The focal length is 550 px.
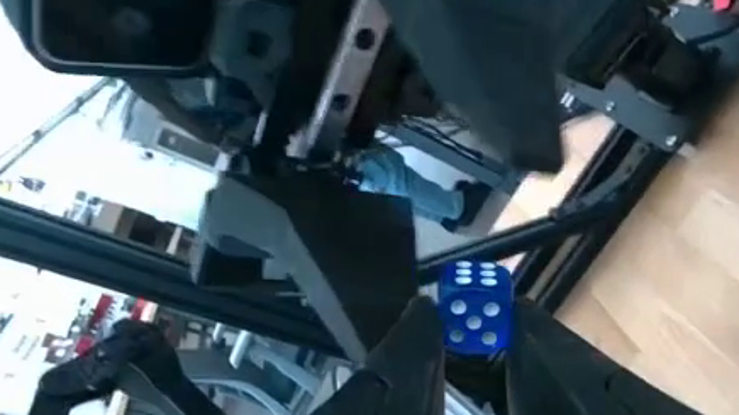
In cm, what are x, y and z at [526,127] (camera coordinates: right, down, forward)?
(2.6, -1.3, 8.8)

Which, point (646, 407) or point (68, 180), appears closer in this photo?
point (646, 407)

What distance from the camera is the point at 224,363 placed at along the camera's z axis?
2098 mm

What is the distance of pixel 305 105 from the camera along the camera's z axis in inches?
6.42

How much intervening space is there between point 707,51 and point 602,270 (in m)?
0.213

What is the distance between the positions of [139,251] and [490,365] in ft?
1.179

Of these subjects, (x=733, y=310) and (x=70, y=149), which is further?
(x=70, y=149)

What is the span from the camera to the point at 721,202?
412 millimetres

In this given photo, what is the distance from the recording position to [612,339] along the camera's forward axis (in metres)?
0.460

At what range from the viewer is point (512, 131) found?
8.8 centimetres

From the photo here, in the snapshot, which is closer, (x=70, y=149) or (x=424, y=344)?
(x=424, y=344)

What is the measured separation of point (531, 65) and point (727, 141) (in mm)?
435

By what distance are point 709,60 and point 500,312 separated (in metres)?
0.461

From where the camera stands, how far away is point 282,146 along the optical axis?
0.170 metres

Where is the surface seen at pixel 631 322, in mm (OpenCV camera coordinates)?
(226, 99, 450)

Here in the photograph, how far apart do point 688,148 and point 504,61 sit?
1.470 feet

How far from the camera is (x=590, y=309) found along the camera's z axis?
19.65 inches

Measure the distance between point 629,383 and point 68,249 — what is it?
466mm

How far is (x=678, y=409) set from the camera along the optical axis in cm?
6.0

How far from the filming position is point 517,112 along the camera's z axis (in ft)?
0.289

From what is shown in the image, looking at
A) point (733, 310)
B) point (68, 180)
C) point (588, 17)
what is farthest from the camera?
point (68, 180)

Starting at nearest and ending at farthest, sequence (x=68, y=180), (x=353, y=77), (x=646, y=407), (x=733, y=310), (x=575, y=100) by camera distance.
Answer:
(x=646, y=407), (x=353, y=77), (x=733, y=310), (x=575, y=100), (x=68, y=180)

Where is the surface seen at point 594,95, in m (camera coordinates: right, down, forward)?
(0.240, -0.119, 0.568)
